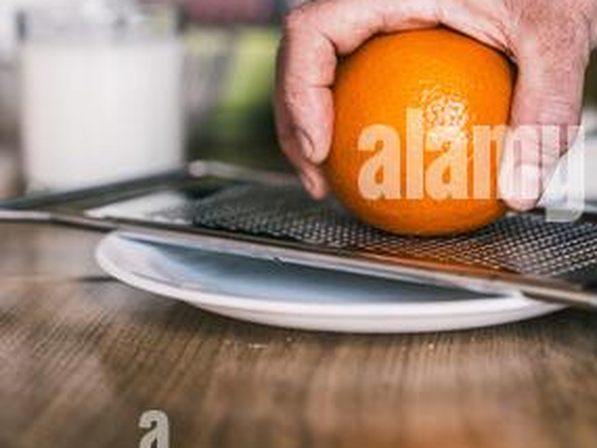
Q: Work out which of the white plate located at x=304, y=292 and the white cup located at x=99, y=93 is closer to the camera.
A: The white plate
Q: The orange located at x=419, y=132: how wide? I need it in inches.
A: Approx. 3 in
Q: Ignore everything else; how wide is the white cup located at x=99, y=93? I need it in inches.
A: Approx. 3 in
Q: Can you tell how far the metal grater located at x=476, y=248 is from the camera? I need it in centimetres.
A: Approx. 78 cm
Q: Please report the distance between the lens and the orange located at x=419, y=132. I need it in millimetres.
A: Approx. 775 mm
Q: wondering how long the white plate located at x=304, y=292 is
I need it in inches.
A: Approx. 7 in
